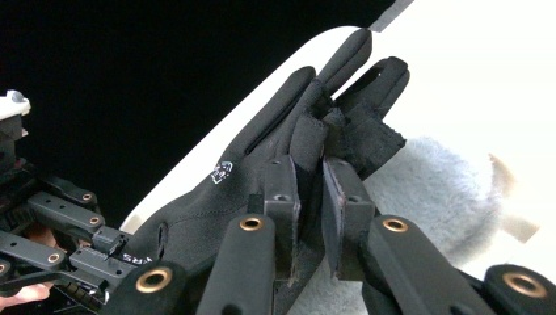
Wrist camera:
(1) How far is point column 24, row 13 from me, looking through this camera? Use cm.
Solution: 46.1cm.
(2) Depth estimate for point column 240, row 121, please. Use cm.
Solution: 24.8cm.
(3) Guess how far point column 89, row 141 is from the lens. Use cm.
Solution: 59.4cm.
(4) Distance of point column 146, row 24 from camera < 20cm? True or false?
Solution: False.
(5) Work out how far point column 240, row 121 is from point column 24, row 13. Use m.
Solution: 0.479m.
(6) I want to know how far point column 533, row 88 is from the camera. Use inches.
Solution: 8.5in.
